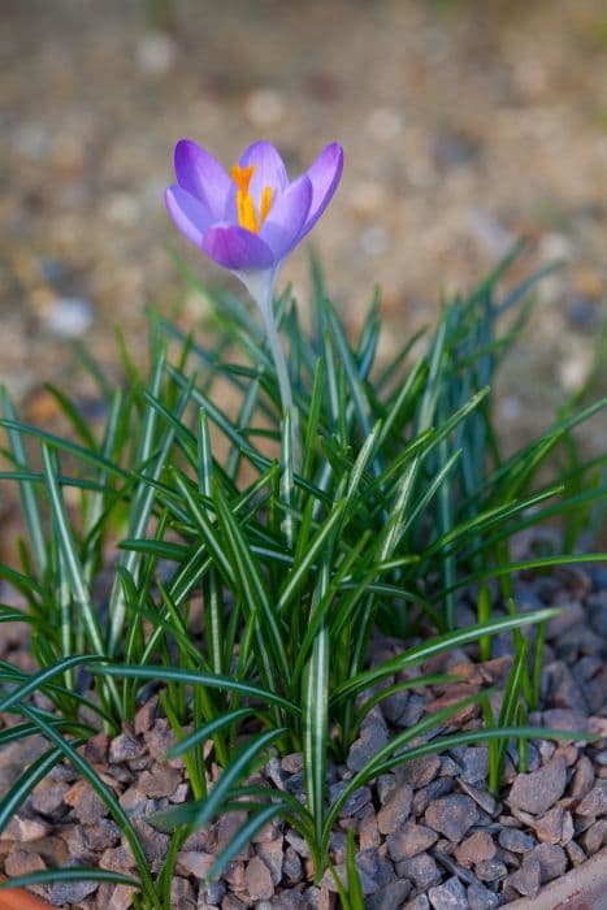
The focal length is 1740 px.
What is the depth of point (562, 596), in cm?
55.1
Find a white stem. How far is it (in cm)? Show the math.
Position in the image: (276, 350)
Opposite edges: (258, 277), (299, 467)
Apparent span = sqrt((299 - 258)^2 + (467 - 277)^2) = 194 px
Real span ≈ 5.0 cm
Depth = focal length * real span / apparent span = 1740 * 5.0 / 194 = 44.8 cm
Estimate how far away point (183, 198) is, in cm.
45.0
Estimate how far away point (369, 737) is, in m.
0.473
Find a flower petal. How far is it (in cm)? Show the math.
Position in the image: (324, 181)
Opposite edges: (300, 237), (335, 142)
Apparent span = sqrt((335 - 300)^2 + (237 - 142)^2) = 101 px
Real span ≈ 2.6 cm
Depth = focal length * real span / apparent span = 1740 * 2.6 / 101 = 44.8 cm
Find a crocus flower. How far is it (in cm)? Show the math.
Position in the image: (252, 222)
Opposite edges: (242, 155), (297, 462)
Apparent span = sqrt((297 - 242)^2 + (462 - 155)^2) = 312 px
Real span ≈ 8.0 cm
Depth = focal length * real span / apparent span = 1740 * 8.0 / 312 = 44.6 cm
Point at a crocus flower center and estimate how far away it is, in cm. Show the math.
Position in the image: (247, 199)
Opposite edges: (238, 164), (258, 233)
Apparent span = sqrt((258 - 238)^2 + (233 - 164)^2) = 72 px
Real span ≈ 1.8 cm
Depth = focal length * real span / apparent span = 1740 * 1.8 / 72 = 43.5 cm
